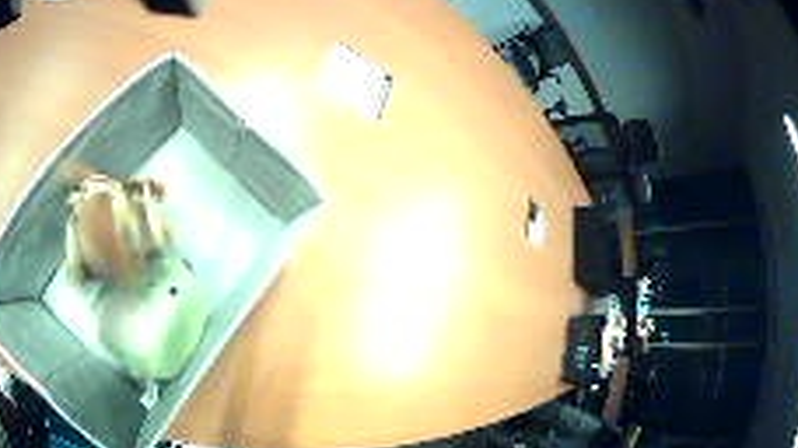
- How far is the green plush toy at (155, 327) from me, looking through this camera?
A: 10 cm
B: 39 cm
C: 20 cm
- C: 20 cm
